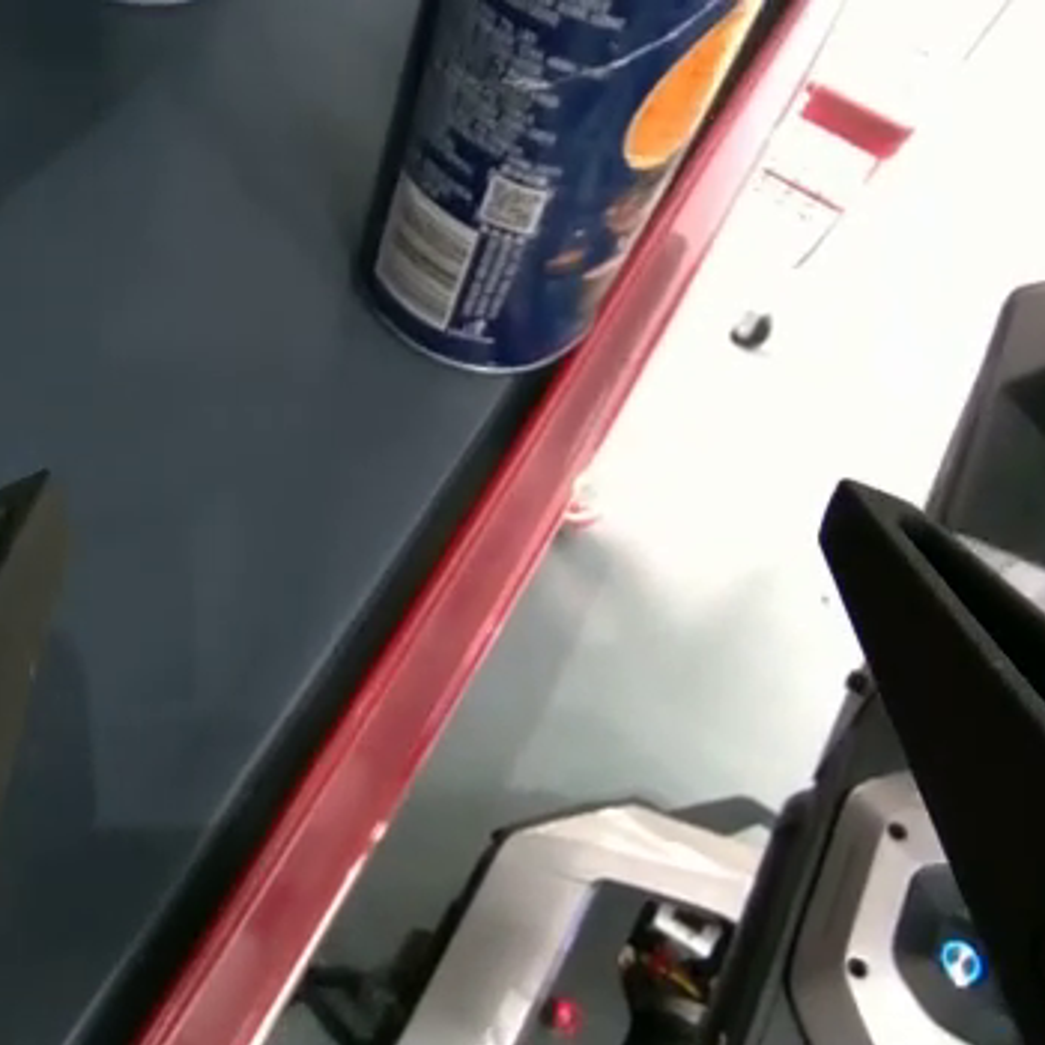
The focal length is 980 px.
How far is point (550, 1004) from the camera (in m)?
0.913
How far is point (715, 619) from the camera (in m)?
1.370
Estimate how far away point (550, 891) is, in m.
0.936
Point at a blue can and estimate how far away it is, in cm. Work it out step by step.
Location: (526, 177)
Endpoints: (416, 89), (651, 207)
Apparent size = √((651 - 416)² + (207 - 89)²) = 263 px
Physical size ≈ 6.1 cm
Depth = focal length × physical size / apparent size = 980 × 6.1 / 263 = 22.7 cm
